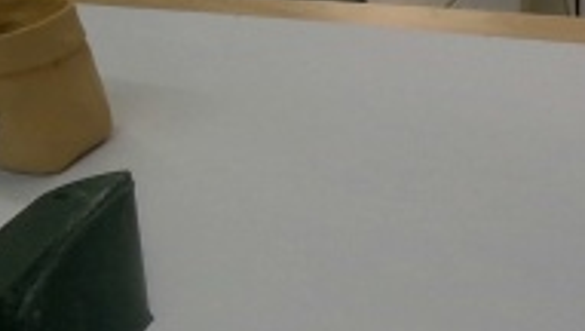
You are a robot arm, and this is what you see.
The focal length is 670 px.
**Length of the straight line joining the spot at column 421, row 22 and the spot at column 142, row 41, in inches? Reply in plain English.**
distance from the spot at column 421, row 22 to the spot at column 142, row 41 is roughly 8.6 in

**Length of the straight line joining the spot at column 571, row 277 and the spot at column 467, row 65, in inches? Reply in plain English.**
distance from the spot at column 571, row 277 to the spot at column 467, row 65 is roughly 8.1 in

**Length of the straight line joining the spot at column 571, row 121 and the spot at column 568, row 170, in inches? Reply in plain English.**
distance from the spot at column 571, row 121 to the spot at column 568, row 170 is roughly 1.9 in

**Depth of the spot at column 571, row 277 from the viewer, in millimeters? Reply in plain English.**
The estimated depth of the spot at column 571, row 277 from the camera is 243 mm.

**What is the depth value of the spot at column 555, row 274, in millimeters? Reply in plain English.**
The spot at column 555, row 274 lies at roughly 245 mm from the camera.

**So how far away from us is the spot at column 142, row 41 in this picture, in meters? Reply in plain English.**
The spot at column 142, row 41 has a depth from the camera of 0.530 m.

